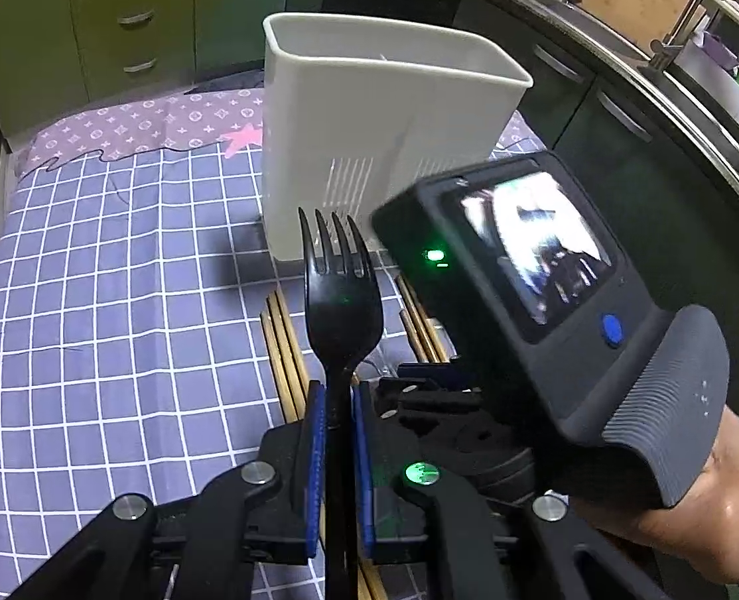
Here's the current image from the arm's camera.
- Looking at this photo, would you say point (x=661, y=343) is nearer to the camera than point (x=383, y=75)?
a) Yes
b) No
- a
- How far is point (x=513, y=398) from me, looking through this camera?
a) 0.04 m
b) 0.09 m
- b
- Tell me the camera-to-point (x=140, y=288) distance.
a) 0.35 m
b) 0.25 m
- b
